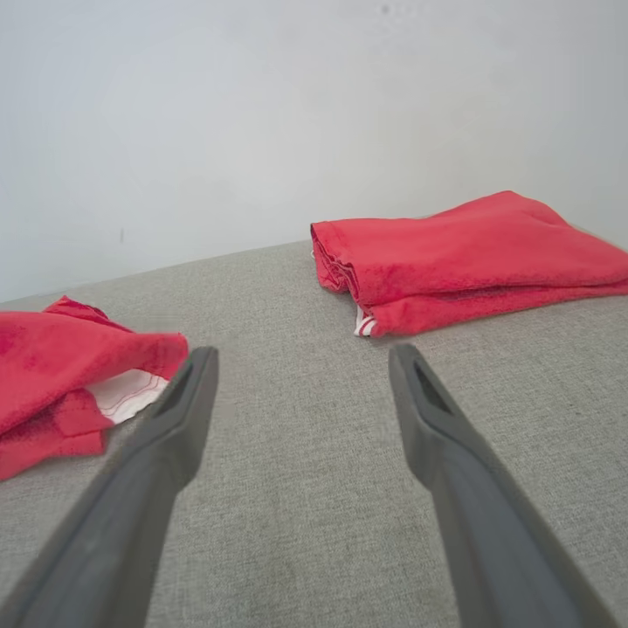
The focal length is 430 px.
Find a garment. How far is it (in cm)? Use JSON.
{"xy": [486, 259], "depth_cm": 27.8}
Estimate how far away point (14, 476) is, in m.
0.215
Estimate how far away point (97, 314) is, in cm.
27.6
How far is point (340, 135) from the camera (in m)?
0.549
